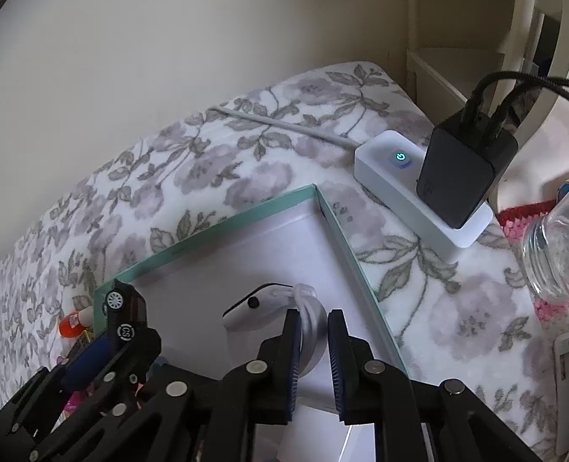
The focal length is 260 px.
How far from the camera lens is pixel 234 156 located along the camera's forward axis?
0.876 feet

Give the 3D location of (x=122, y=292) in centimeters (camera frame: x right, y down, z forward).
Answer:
(-9.5, 3.3, 12.8)

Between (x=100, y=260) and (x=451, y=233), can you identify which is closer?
(x=451, y=233)

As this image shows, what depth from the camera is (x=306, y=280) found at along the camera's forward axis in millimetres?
183

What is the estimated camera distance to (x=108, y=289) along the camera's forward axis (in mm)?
202

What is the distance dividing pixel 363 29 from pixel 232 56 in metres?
0.19

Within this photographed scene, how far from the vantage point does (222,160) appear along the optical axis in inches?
10.53

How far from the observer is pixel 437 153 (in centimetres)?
11.8

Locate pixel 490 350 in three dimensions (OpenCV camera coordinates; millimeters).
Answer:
(140, 80, 124)

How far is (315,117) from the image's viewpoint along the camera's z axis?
0.27m

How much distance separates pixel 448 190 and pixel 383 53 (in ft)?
1.08

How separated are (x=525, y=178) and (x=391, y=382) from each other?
0.755 feet

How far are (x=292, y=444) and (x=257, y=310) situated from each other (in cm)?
8.4

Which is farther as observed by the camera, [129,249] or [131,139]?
[131,139]

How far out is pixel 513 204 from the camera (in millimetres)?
168

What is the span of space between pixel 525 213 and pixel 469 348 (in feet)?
0.47

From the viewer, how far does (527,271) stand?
14.0cm

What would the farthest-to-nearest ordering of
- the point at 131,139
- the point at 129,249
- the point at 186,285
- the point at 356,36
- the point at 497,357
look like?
the point at 131,139, the point at 356,36, the point at 129,249, the point at 186,285, the point at 497,357

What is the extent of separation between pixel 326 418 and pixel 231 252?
0.14 m

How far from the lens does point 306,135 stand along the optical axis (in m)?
0.26

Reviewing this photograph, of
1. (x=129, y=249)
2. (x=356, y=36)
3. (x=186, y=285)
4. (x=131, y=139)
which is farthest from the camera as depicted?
(x=131, y=139)

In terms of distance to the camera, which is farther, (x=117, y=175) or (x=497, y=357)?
(x=117, y=175)

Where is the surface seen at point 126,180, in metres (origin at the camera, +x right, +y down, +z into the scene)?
(-0.220, -0.073, 0.311)
